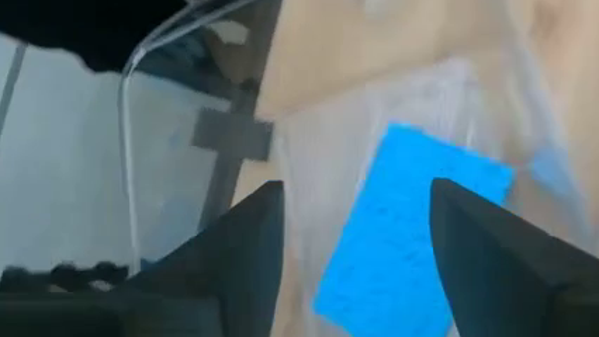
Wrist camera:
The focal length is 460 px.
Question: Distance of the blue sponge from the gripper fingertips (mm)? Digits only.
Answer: 125

